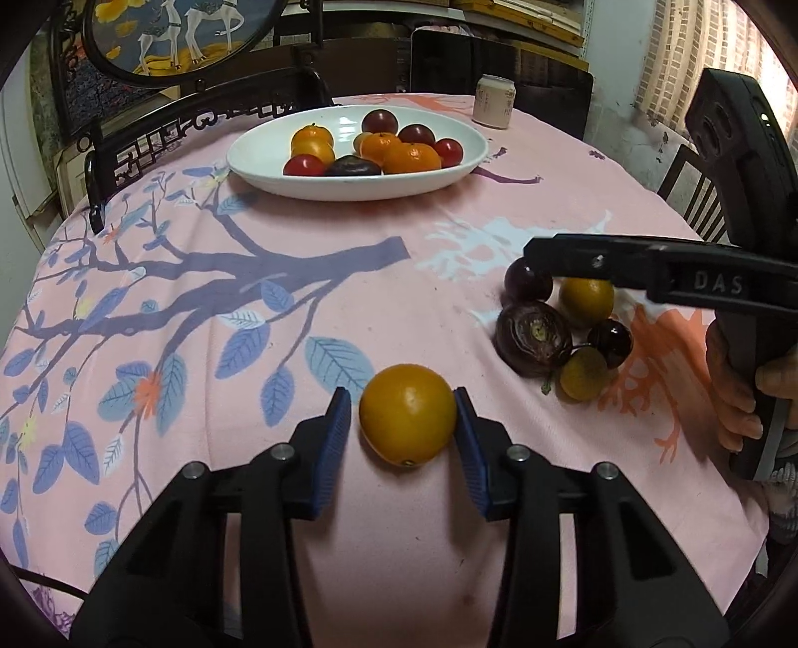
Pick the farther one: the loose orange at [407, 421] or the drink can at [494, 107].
the drink can
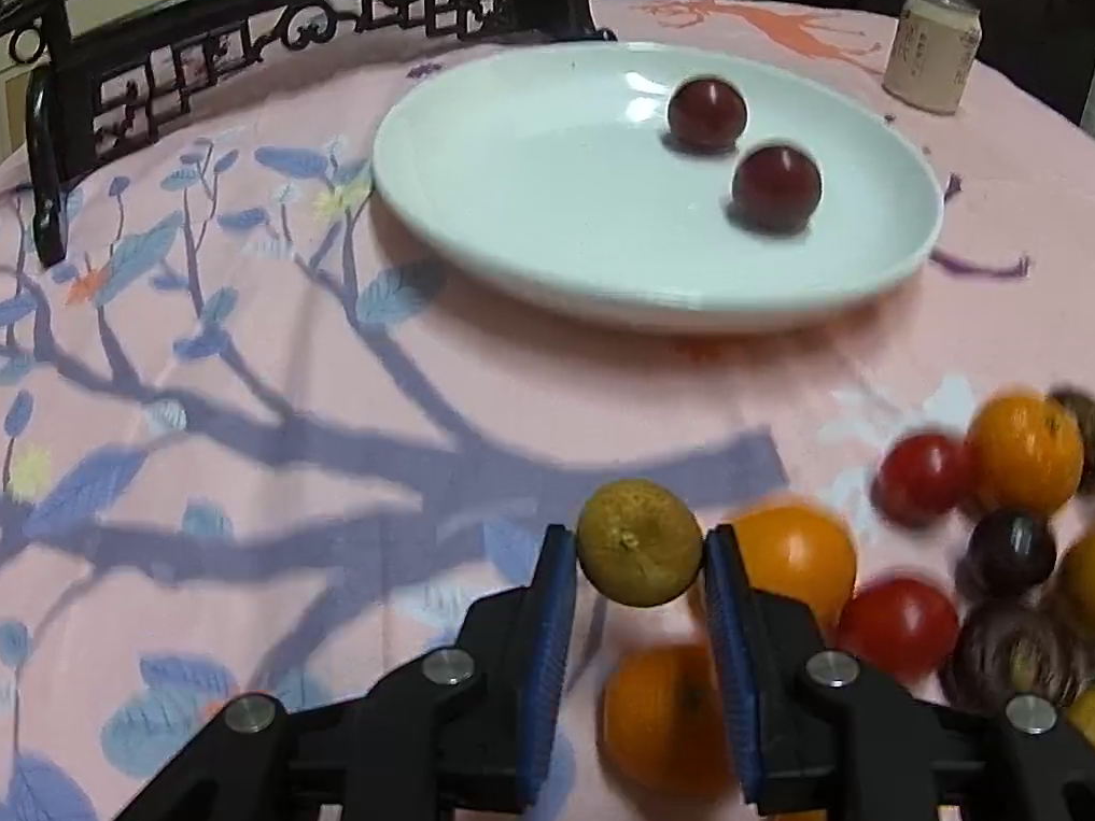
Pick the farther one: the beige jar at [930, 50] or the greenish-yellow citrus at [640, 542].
the beige jar
